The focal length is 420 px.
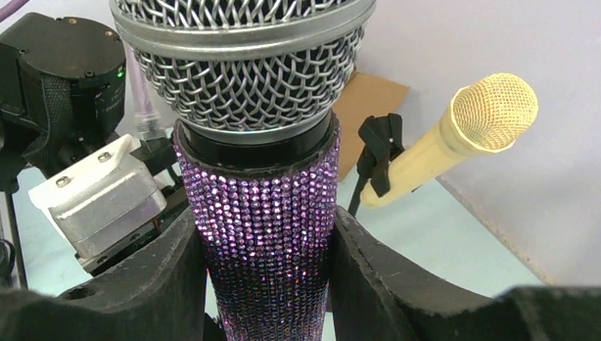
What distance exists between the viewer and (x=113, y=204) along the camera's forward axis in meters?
0.178

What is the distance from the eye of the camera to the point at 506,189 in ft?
2.401

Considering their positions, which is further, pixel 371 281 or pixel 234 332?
pixel 234 332

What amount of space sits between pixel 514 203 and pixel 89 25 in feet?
2.298

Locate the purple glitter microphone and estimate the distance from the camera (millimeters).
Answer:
[263, 241], 104 millimeters

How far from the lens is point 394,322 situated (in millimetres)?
72

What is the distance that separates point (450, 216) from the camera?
766 mm

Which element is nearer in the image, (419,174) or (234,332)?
(234,332)

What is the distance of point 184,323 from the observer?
0.096 metres

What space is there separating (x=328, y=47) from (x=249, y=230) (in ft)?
0.158

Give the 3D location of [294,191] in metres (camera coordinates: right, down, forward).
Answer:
(-0.002, 0.005, 0.095)

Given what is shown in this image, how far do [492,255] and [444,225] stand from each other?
0.087 meters

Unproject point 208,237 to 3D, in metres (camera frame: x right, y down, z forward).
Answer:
(-0.024, 0.018, 0.109)

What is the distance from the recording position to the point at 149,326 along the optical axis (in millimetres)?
69

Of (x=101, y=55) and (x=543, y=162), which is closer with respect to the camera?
(x=101, y=55)

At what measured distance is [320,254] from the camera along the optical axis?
0.118 metres

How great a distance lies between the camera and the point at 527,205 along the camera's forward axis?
709 mm

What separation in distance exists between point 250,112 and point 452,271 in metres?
0.680
